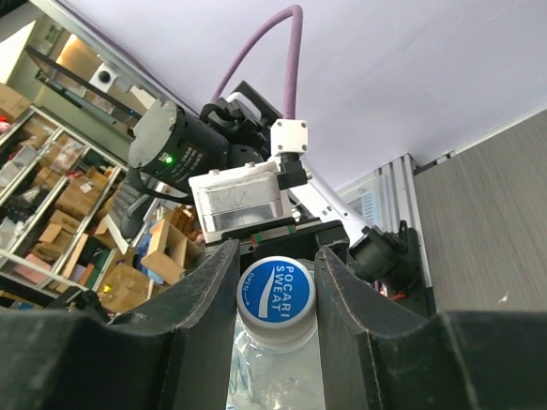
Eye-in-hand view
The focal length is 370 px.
(1) What's the depth to the spot at pixel (x=24, y=135), in inches?
Solution: 141.2 inches
(2) Is the spot at pixel (x=398, y=307) farther from the camera than the spot at pixel (x=322, y=92)?
Solution: no
(3) Could you figure out which of the spot at pixel (x=81, y=201) and the spot at pixel (x=150, y=183) is farther away?
Solution: the spot at pixel (x=81, y=201)
(4) How far back from the lens is the spot at pixel (x=71, y=153), in inches?
Solution: 147.1 inches
(5) From this vantage point, how far off is the spot at pixel (x=29, y=326), in inches?
Solution: 1.3 inches
(6) Any idea how far the spot at pixel (x=398, y=307) is from the spot at pixel (x=29, y=326), in inches?
Solution: 2.8 inches
